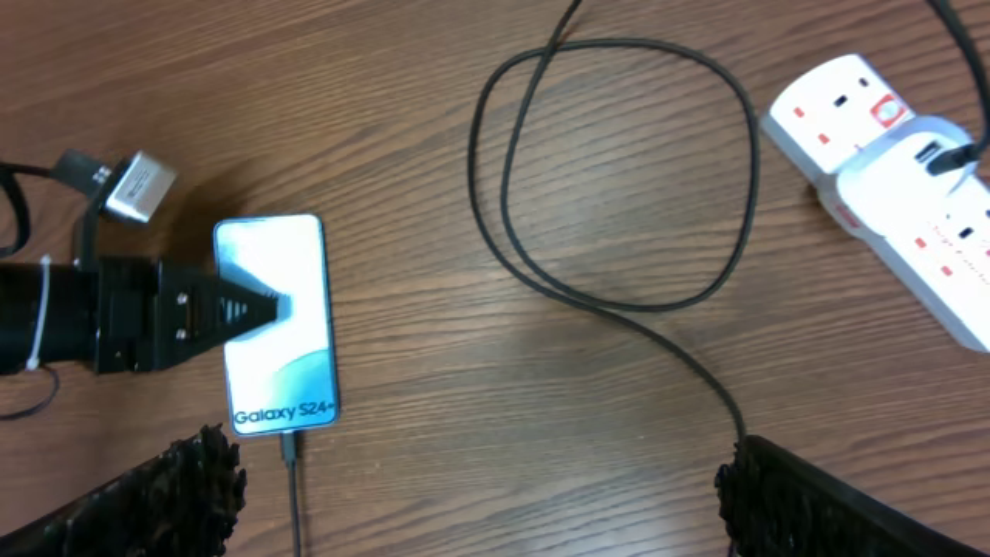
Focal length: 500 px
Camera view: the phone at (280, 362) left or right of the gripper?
left

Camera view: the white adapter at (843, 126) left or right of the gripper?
right

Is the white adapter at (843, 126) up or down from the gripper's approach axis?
up

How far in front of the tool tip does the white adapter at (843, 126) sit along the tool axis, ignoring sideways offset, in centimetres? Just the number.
24.8

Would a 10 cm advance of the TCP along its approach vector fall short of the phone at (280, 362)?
yep

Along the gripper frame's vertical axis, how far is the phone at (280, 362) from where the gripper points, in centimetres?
down: 14.7

